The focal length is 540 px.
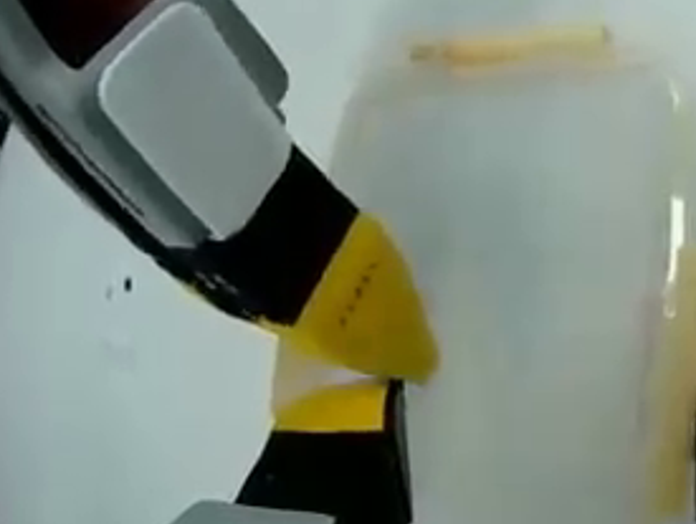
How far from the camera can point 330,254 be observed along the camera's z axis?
8.9 centimetres

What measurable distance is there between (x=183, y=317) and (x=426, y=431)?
6.79 inches

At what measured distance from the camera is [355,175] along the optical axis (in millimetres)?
256

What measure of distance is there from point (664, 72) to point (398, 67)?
130 millimetres

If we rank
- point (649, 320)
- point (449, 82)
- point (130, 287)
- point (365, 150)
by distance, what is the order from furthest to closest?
point (130, 287)
point (365, 150)
point (449, 82)
point (649, 320)

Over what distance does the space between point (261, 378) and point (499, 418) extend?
12.6cm

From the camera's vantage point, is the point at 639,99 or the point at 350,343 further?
the point at 639,99

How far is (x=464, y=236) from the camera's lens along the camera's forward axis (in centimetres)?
21.4

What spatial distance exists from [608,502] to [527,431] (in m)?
0.040

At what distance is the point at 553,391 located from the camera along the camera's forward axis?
0.595ft

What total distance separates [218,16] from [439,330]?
166 mm

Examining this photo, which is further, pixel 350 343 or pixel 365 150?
pixel 365 150

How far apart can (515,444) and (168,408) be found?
219mm

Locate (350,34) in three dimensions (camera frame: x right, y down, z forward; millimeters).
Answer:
(-3, -124, 281)

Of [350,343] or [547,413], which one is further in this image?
[547,413]

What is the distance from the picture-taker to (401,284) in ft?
0.325

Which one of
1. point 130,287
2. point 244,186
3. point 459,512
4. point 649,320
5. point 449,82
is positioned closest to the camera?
point 244,186

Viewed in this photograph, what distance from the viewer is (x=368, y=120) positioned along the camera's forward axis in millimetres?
258

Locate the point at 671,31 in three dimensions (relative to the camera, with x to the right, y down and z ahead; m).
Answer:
(0.126, -0.090, 0.171)

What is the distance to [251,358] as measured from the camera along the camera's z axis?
277mm

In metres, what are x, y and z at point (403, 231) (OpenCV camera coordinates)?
(0.024, -0.013, 0.233)

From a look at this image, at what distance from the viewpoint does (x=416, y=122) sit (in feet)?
0.786

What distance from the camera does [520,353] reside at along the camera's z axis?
191 mm
